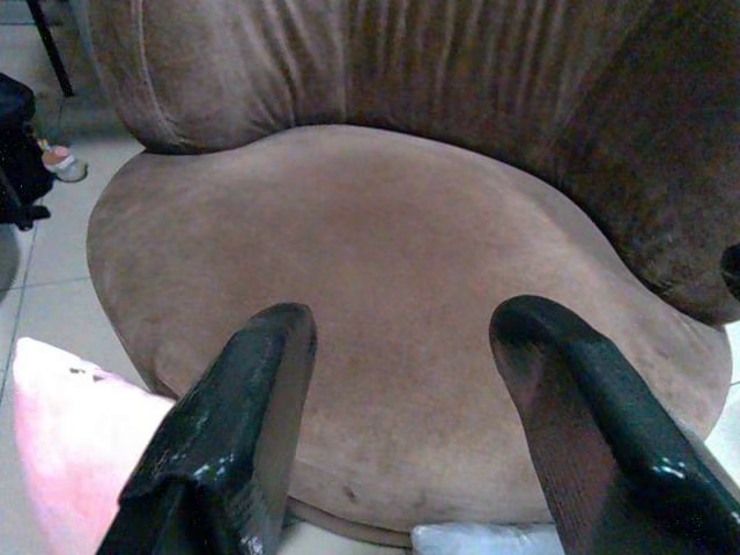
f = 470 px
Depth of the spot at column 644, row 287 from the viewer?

55.8 centimeters

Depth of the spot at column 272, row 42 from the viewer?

61.2 centimeters

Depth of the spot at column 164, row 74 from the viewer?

54.6 centimeters

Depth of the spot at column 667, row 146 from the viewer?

52.7 centimeters

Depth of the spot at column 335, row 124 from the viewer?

71.7 centimeters

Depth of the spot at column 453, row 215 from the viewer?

56.1 centimeters

